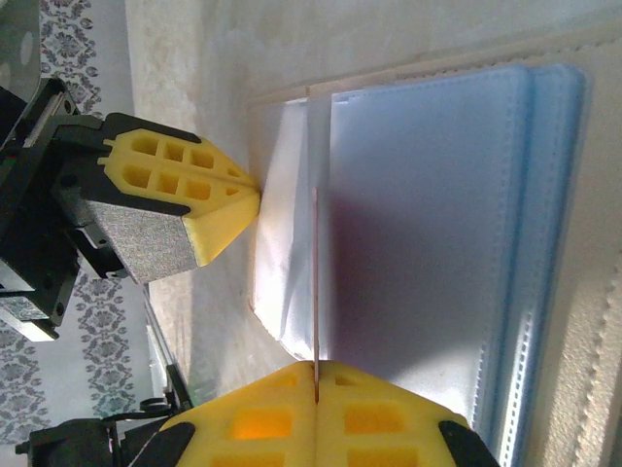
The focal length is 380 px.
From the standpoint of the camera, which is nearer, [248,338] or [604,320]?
[604,320]

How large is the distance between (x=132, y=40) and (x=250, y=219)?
393 mm

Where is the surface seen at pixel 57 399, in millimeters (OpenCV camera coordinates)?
(-428, 273, 639)

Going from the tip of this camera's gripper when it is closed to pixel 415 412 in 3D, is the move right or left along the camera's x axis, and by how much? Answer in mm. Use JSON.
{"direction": "right", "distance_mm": 18}

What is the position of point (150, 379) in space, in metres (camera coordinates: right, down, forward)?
(-0.301, 0.266, 0.710)

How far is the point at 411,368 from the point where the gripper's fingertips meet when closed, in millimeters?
28

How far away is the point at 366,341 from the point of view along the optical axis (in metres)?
0.117

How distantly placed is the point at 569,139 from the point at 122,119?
0.538 ft

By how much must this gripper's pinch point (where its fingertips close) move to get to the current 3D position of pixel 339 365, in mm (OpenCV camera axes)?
(6, -6, -5)

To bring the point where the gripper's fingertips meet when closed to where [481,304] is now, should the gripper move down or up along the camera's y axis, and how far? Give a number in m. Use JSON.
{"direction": "up", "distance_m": 0.021}

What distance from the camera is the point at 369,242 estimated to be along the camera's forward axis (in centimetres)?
11.1

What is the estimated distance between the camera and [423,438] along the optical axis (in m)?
0.059

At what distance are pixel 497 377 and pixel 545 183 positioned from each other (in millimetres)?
41

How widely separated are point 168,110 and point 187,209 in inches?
8.78

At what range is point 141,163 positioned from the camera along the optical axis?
15.3cm

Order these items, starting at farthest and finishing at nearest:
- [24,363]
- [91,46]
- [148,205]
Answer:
1. [24,363]
2. [91,46]
3. [148,205]

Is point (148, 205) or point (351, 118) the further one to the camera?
point (148, 205)

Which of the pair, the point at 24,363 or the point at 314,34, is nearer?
the point at 314,34

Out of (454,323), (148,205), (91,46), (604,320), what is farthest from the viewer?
(91,46)

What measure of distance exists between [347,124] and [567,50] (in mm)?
60

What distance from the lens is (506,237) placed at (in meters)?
0.074

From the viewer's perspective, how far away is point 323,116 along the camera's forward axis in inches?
5.04

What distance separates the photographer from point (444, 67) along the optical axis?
8.8cm

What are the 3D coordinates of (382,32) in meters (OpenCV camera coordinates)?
(0.020, -0.056, 0.104)

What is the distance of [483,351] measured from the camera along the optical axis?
0.081m

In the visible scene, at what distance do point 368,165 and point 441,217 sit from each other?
0.096ft

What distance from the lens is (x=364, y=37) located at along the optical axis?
110 mm
